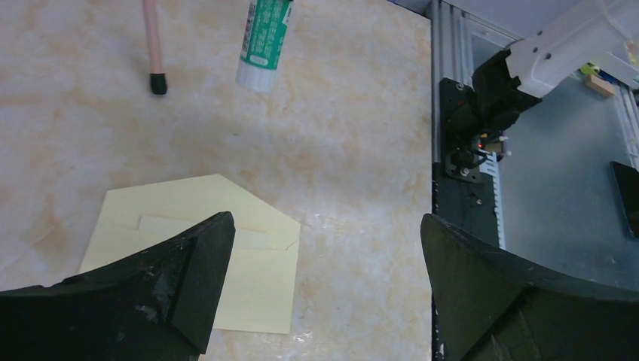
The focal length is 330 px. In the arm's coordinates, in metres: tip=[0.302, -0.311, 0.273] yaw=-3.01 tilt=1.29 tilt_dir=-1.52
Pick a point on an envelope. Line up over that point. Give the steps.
Envelope: pixel (151, 210)
Where the gripper would land: (261, 281)
Offset right in the picture: about -0.127 m
Offset up in the picture: about 0.069 m
Picture right, in the arm's axes = (cos(yaw), sin(yaw)) = (cos(-3.01), sin(-3.01)) = (-0.991, -0.131)
Picture up, in the arm's axes = (-sin(yaw), cos(yaw)) = (0.131, -0.991)
Move = offset right * picture right + offset up * picture up = -0.127 * (-0.991, -0.131) + 0.069 * (0.131, -0.991) = (0.135, -0.052) m
Goal = tip + move = (0.302, -0.311) + (0.135, -0.052) = (0.437, -0.363) m
Length of the move = sqrt(0.135^2 + (-0.052)^2) = 0.145 m
Lined up before the move (within 0.02 m)? 0.145 >= 0.02, so no
